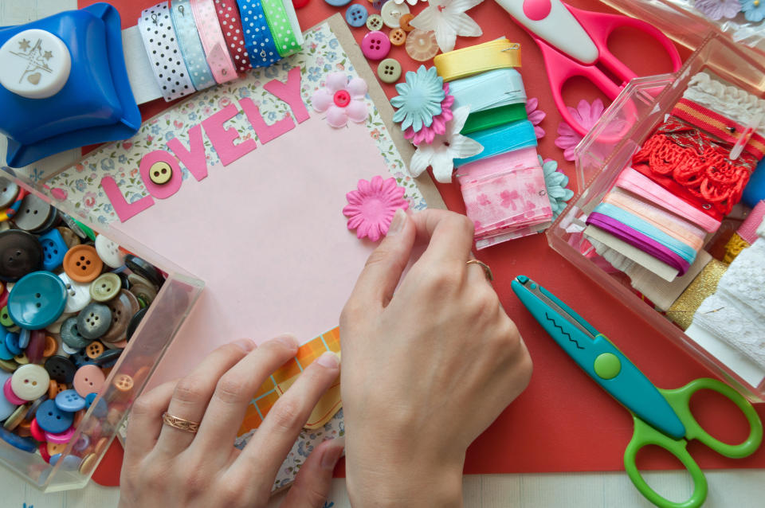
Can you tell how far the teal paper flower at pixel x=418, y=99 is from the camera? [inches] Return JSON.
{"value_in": 17.2}

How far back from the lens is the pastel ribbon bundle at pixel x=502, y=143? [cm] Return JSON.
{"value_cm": 43.6}

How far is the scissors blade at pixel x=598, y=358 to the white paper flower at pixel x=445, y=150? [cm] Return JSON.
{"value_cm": 13.7}

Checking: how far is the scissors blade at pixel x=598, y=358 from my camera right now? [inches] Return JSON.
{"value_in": 16.8}

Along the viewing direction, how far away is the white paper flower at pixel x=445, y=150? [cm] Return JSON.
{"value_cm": 44.0}

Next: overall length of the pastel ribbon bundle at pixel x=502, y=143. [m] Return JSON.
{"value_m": 0.105}

